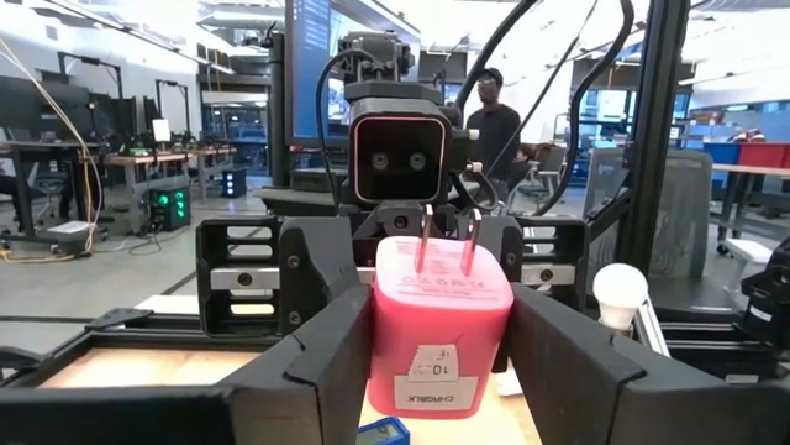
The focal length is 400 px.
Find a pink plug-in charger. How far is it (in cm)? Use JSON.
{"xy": [442, 298], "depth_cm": 9.4}
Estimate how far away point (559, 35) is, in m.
4.829
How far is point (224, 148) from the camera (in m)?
5.520
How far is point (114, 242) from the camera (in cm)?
391.7
